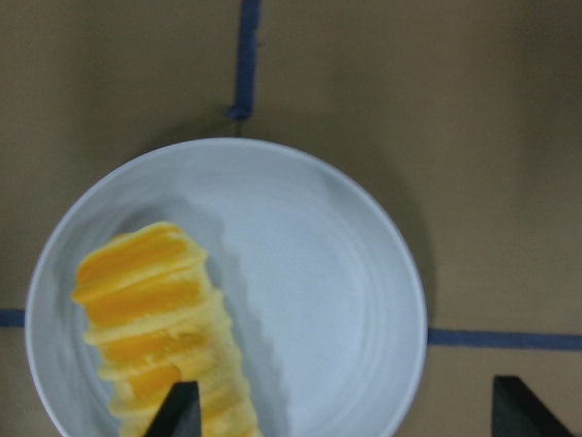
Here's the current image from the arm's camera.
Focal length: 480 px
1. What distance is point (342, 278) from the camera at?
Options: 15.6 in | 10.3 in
10.3 in
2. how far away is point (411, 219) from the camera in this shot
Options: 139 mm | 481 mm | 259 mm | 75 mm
259 mm
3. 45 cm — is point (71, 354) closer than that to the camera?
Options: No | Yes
Yes
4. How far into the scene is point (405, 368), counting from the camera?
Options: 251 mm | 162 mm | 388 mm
251 mm
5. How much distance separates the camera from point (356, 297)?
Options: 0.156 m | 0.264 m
0.264 m
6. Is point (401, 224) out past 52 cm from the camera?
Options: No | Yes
No
